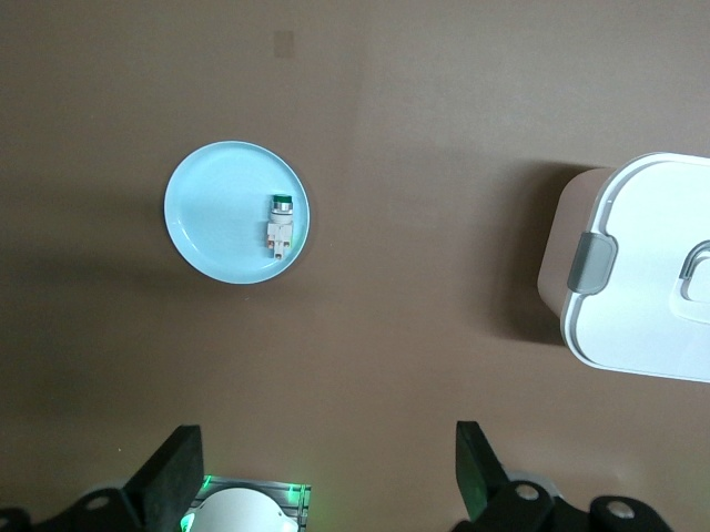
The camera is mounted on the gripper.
Could you estimate how far the surface at (322, 369) is from the camera? Answer: 63.8 cm or so.
Say the depth of the surface at (80, 462). Answer: The camera is 67.2 cm from the surface at (80, 462).
I'd like the distance from the camera to the surface at (407, 351). Answer: Maybe 63.3 cm.
i need the depth for the surface at (105, 492) Answer: About 10.6 cm from the camera.
how far away is the surface at (693, 95) from the camera in this shot Answer: Maybe 54.3 cm.
